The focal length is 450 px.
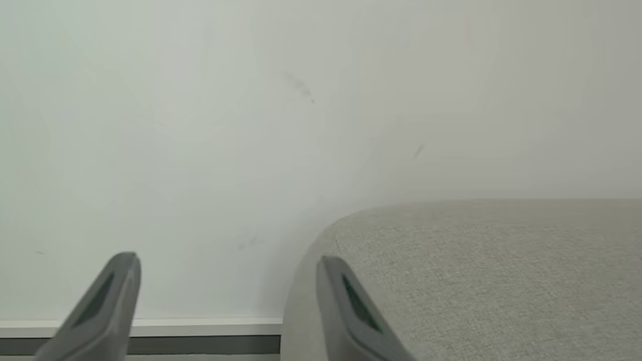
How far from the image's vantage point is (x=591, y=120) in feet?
2.096

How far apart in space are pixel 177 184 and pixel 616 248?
17.96 inches

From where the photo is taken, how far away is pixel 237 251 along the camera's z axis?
627mm

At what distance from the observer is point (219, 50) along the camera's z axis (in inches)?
20.40

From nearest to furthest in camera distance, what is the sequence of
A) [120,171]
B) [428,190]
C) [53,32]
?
[53,32] < [120,171] < [428,190]

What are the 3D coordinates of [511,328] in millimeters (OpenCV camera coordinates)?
(120, 95, 300)

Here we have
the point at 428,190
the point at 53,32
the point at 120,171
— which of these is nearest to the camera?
the point at 53,32

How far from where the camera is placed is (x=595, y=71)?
2.003 feet

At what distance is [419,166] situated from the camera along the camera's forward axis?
623 mm

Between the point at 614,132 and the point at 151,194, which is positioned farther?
the point at 614,132

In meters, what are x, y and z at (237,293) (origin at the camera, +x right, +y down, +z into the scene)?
(-0.125, 0.170, 0.657)

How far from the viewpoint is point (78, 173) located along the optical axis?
53.8 cm

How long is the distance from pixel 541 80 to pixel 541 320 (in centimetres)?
38.1

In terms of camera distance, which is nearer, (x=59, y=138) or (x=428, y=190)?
(x=59, y=138)

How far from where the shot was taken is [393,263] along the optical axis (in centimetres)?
38.1

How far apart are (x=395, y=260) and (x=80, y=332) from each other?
12.93 inches

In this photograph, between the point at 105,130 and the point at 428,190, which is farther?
the point at 428,190

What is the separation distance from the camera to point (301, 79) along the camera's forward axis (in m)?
0.549

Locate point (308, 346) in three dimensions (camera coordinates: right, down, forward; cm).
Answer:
(-1.0, 14.3, 37.9)

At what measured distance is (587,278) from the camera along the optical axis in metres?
0.343

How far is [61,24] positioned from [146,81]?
0.355ft

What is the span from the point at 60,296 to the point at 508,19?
0.688 m
